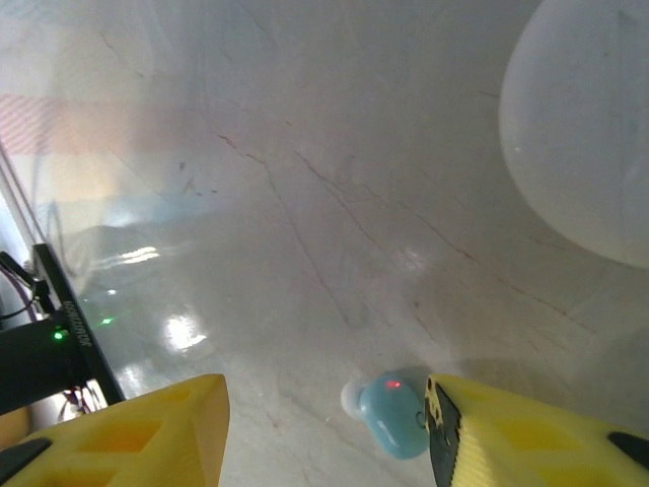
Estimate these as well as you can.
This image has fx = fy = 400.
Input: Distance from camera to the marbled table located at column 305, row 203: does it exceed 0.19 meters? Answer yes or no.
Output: No
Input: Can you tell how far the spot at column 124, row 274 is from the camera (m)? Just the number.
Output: 0.242
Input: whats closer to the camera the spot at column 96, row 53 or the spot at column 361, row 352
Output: spot at column 361, row 352
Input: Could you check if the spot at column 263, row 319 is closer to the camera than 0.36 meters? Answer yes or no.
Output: Yes
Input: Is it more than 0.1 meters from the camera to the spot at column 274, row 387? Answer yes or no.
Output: Yes
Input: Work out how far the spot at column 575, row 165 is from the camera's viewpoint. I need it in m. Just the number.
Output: 0.074
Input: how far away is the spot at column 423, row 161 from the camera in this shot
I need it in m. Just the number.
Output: 0.095
